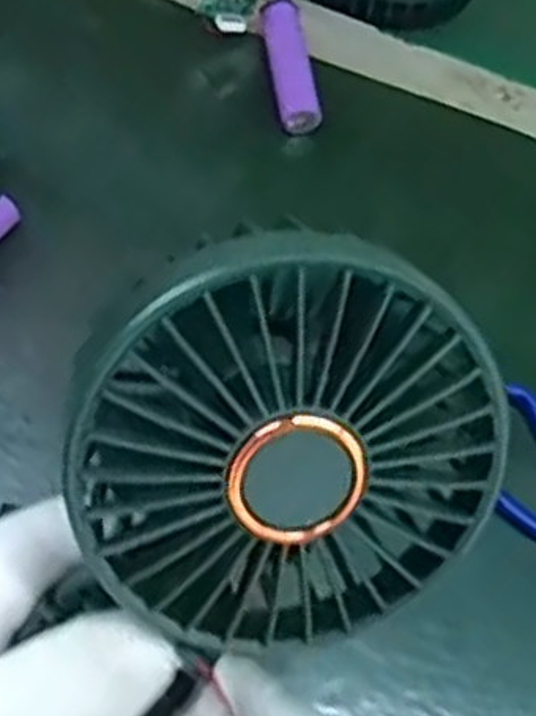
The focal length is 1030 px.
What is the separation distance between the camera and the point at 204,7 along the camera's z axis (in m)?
0.49

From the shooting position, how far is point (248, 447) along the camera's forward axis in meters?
0.20

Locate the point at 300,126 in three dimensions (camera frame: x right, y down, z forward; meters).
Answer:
(0.015, -0.108, 0.482)

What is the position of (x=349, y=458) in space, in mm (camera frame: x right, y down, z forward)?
(15, 19, 204)

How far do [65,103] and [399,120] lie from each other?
0.526ft

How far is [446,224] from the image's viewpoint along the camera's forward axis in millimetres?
464

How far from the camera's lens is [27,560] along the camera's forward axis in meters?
0.23

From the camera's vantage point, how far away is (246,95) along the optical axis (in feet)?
1.67

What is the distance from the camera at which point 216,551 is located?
0.679 feet

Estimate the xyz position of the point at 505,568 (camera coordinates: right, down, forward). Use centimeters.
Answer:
(8.9, 7.9, 40.6)

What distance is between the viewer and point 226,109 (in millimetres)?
501

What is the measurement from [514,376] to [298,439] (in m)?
0.26

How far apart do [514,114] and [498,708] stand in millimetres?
274

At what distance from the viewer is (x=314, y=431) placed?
0.20 meters

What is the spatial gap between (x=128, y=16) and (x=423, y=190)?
17.2cm

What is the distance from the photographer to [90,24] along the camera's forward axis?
0.50 m
